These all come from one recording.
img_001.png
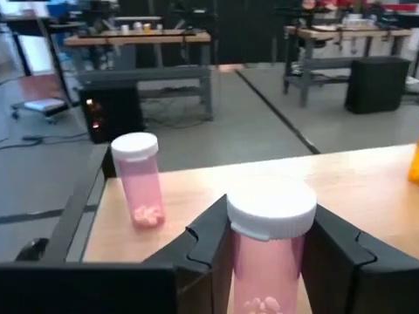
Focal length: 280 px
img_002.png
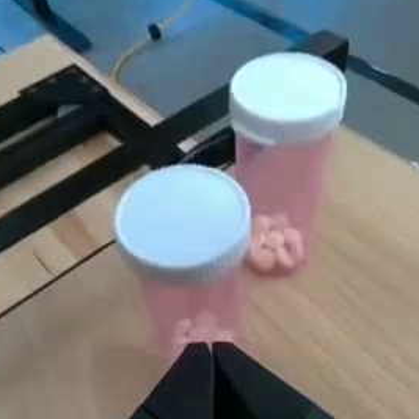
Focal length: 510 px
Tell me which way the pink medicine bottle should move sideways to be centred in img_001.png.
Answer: right
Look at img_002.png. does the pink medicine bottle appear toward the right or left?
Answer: right
